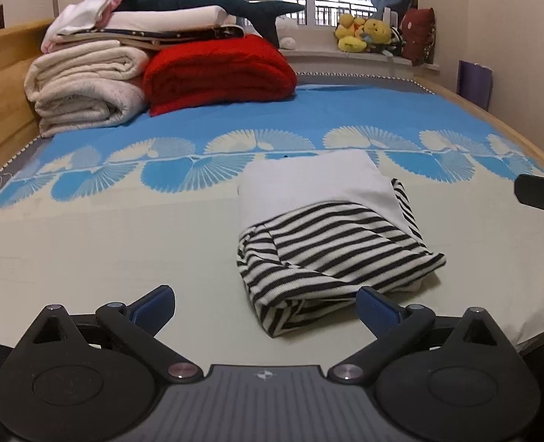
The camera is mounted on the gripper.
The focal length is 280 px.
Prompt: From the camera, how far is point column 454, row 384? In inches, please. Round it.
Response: It's 2 inches away.

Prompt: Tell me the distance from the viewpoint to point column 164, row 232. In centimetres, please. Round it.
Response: It's roughly 45 centimetres from the lens.

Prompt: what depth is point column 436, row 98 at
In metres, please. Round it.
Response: About 1.11 metres from the camera.

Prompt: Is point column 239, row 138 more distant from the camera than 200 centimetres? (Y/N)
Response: N

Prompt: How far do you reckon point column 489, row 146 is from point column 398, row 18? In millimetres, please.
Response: roughly 1431 millimetres

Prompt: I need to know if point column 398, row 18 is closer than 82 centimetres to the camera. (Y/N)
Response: N

